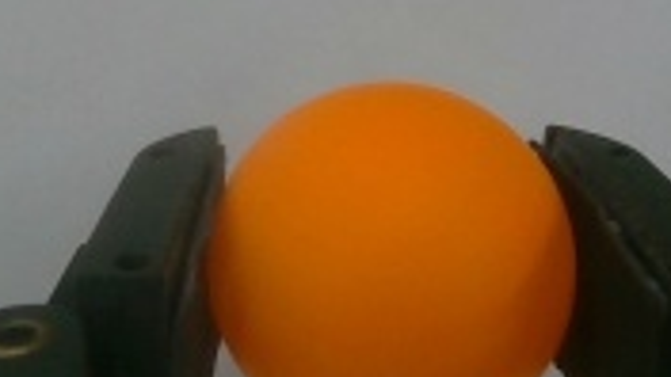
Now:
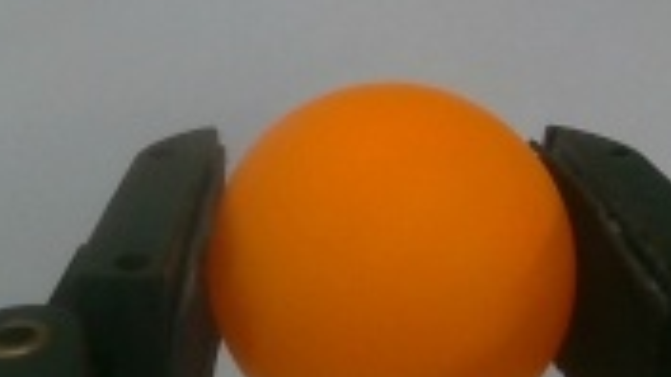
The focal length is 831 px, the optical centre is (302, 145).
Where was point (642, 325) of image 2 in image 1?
on the gripper
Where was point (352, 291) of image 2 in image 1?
moved
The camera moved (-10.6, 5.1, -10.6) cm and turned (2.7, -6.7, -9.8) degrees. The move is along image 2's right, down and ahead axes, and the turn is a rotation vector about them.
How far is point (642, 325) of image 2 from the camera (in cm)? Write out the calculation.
Match in image 1: it moves with the camera, so can't triangulate
Depth ≈ 7.0 cm
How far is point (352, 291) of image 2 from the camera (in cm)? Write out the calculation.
Match in image 1: it moved, so can't triangulate
Depth ≈ 7.5 cm
